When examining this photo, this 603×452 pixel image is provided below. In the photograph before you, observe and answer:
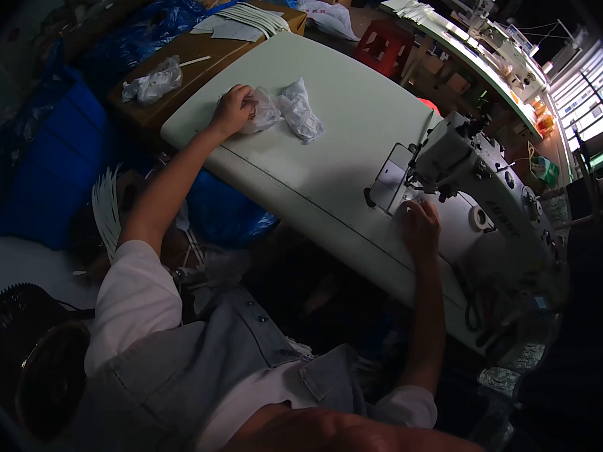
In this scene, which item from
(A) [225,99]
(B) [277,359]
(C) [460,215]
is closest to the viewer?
(B) [277,359]

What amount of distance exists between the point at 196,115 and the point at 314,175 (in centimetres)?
32.2

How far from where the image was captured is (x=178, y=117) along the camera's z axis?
0.45 meters

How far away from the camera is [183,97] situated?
2.075ft

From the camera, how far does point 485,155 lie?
251mm

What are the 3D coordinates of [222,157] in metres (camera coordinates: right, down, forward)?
(-0.163, -0.144, 0.448)

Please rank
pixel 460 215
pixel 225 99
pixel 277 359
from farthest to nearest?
pixel 460 215 → pixel 225 99 → pixel 277 359

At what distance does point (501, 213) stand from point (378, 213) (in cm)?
24.8

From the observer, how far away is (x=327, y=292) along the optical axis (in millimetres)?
627

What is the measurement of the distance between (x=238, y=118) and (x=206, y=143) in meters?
0.08

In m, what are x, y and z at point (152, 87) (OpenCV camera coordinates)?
(-0.529, -0.497, 0.586)

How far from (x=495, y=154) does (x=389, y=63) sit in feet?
4.47

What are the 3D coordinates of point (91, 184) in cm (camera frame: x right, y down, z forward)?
(-94.9, -19.2, 70.5)

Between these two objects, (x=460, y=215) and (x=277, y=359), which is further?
(x=460, y=215)

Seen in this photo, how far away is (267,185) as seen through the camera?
0.44 meters

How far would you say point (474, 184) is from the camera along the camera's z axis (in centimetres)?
27.5

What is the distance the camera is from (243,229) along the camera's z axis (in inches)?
41.03

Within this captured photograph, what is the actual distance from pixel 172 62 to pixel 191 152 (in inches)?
22.47

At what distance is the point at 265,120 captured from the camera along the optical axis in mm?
406

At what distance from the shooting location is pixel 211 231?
3.481ft

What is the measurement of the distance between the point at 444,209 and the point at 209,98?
2.034 feet
